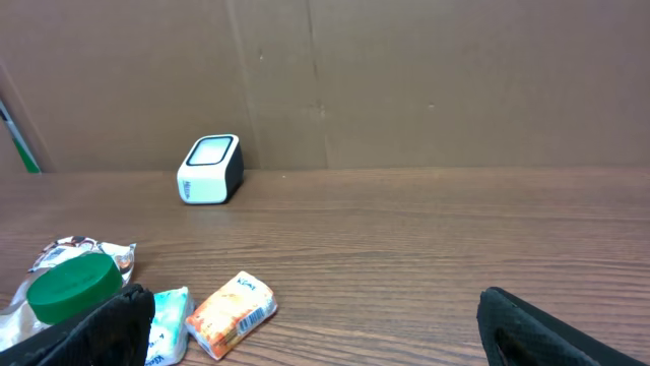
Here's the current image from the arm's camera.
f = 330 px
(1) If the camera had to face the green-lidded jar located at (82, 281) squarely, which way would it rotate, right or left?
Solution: Left.
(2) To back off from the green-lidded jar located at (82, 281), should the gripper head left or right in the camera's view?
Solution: Right.
